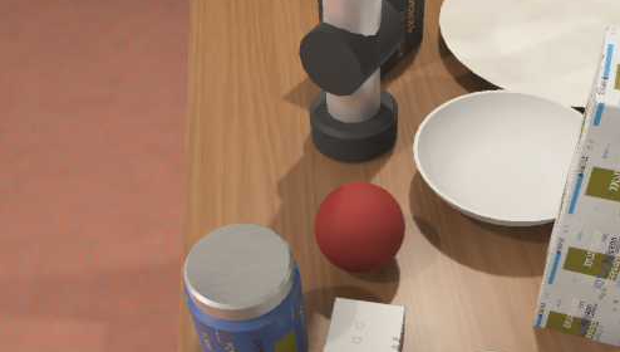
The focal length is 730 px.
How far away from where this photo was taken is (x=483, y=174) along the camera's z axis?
0.61 metres

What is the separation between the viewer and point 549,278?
46.5 cm

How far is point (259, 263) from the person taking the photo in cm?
43.2

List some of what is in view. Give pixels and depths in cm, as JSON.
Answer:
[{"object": "jar", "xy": [247, 307], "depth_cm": 41.2}, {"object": "bowl", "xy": [500, 155], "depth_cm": 62.1}, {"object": "ball", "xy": [359, 226], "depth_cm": 50.2}, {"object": "plate", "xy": [562, 18], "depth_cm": 75.9}]

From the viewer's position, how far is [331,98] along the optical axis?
61.1cm

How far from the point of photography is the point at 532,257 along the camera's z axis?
0.55 m

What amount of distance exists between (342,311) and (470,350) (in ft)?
0.31

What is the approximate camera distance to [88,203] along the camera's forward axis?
5.723 feet

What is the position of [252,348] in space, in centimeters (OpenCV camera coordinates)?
(-3.4, 10.4, 43.6)

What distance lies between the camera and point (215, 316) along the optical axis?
42.1cm

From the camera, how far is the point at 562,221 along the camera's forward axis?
1.404ft

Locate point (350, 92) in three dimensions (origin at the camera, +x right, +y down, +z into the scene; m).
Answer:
(0.032, -0.065, 0.576)
